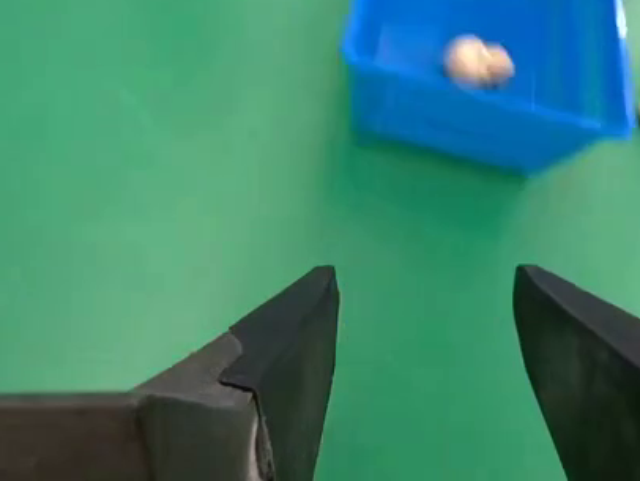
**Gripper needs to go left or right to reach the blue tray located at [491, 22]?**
Right.

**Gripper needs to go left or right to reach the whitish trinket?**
Right.

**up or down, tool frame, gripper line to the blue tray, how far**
52 millimeters up.

